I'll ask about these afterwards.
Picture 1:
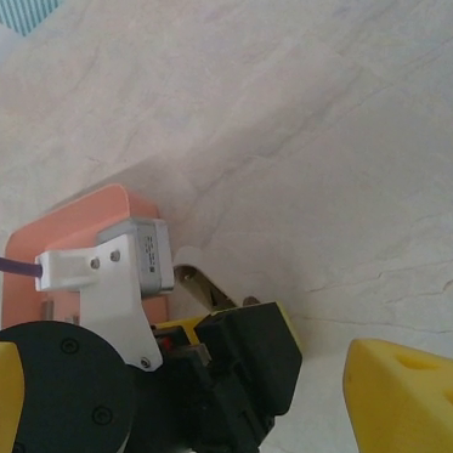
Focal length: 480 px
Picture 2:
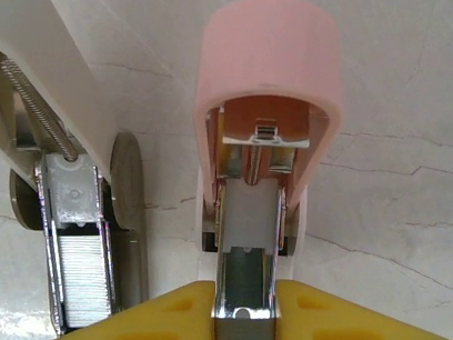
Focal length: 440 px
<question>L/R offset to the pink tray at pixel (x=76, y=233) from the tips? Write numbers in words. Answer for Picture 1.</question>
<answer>left four inches</answer>
